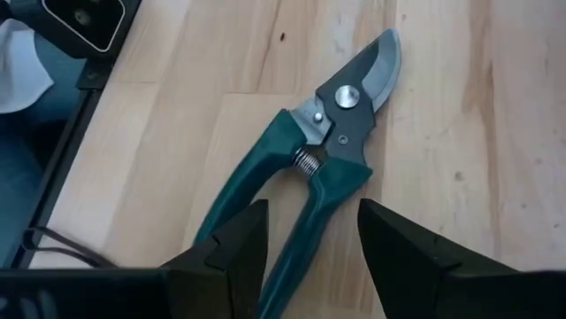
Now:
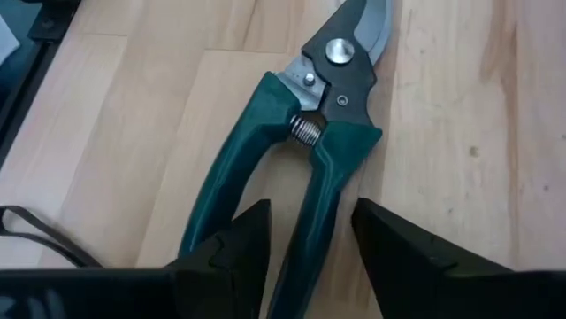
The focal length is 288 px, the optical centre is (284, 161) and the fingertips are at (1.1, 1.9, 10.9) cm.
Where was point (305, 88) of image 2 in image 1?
[313, 124]
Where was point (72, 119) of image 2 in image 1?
[113, 156]
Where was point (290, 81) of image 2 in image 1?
[301, 118]
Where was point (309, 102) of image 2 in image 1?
[314, 137]
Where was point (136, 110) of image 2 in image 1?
[168, 146]
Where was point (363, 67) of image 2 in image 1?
[365, 113]
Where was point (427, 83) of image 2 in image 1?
[416, 118]
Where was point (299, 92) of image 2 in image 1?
[307, 128]
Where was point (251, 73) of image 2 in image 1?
[265, 112]
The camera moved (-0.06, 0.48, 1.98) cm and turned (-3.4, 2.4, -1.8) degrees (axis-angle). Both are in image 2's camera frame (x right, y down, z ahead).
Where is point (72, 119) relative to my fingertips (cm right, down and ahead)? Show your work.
Match in image 1: (113, 156)
Lens distortion: small
Without the rotation = (113, 156) rotated by (3.4, -2.4, 1.8) degrees = (96, 133)
Disparity in x = 96 - 72 = 24 px
Pixels from centre = 96 - 284 = -188 px
Depth = (focal length × move right - pixels from centre × move ahead) / disparity = (288 × (-0.06) - (-188) × 1.98) / 24 = (-17.28 - (-372.24)) / 24 = 354.96 / 24 = 14.8 cm
Right of the camera ≈ -11.1 cm
Down from the camera ≈ -2.2 cm
From the fingertips = (right, down, depth) - fingertips = (-11.1, -2.2, 14.8) - (1.1, 1.9, 10.9) = (-12.2, -4.1, 3.9) cm
Between the fingers? no
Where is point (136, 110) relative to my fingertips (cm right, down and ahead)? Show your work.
Match in image 1: (168, 146)
Lens distortion: small
Without the rotation = (168, 146) rotated by (3.4, -2.4, 1.8) degrees = (154, 124)
Disparity in x = 154 - 136 = 18 px
Pixels from centre = 154 - 284 = -130 px
Depth = (focal length × move right - pixels from centre × move ahead) / disparity = (288 × (-0.06) - (-130) × 1.98) / 18 = (-17.28 - (-257.4)) / 18 = 240.12 / 18 = 13.3 cm
Right of the camera = (x - centre x) × depth / focal length = (136 - 284) × 13.3 / 288 = -6.8 cm
Down from the camera = (y - centre y) × depth / focal length = (110 - 161) × 13.3 / 288 = -2.4 cm
From the fingertips = (right, down, depth) - fingertips = (-6.8, -2.4, 13.3) - (1.1, 1.9, 10.9) = (-7.9, -4.3, 2.4) cm
Between the fingers? no
